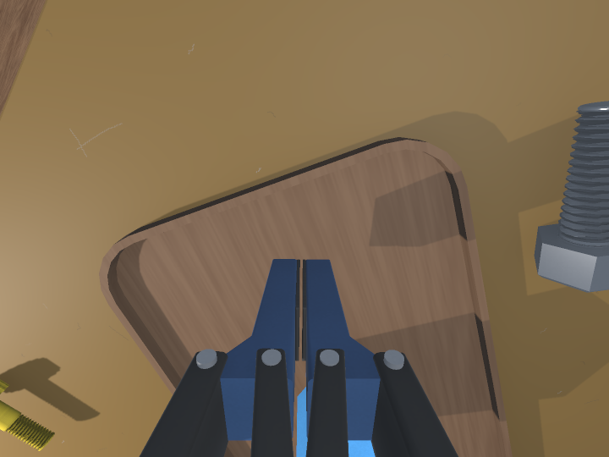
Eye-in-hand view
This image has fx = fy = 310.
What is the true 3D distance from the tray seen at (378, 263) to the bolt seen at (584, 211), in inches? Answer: ~3.2 inches.
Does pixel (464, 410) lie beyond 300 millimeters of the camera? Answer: Nope.
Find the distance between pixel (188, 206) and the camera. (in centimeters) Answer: ~14.0 centimeters.
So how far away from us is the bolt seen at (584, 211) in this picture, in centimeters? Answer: ~12.2 centimeters.
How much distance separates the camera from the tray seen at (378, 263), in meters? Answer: ~0.148 meters.
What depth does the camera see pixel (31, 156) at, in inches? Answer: ~5.2 inches.
